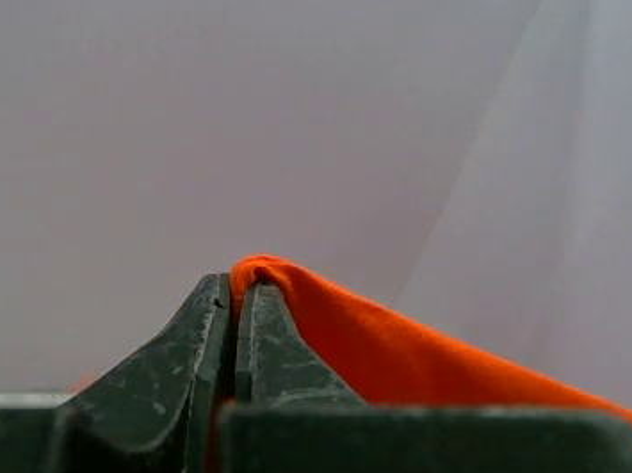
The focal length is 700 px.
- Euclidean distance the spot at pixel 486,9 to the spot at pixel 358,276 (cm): 46.9
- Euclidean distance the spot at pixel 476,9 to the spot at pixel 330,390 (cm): 106.4
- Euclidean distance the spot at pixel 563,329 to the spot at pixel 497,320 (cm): 10.8
